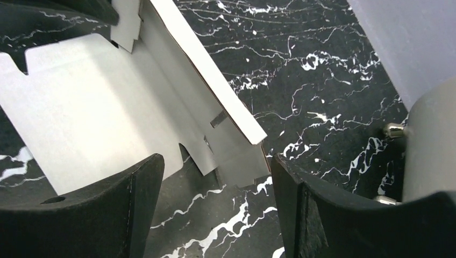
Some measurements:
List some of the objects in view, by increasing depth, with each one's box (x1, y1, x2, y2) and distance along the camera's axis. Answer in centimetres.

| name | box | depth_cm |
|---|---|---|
| white cardboard box | [0, 0, 269, 195] | 20.4 |
| white cylindrical container | [402, 77, 456, 202] | 24.9 |

